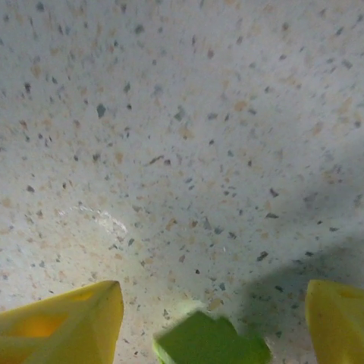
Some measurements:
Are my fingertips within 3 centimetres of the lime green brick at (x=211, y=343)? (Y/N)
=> Y
